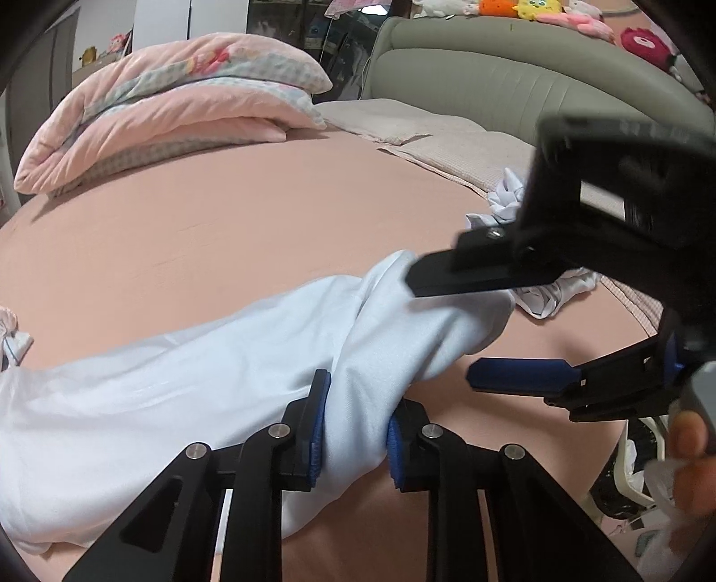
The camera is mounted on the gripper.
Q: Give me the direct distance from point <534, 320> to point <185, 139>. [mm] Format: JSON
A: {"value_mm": 782}
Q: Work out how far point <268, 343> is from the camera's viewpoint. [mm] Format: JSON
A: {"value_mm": 140}
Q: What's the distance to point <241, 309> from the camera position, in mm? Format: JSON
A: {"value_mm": 199}
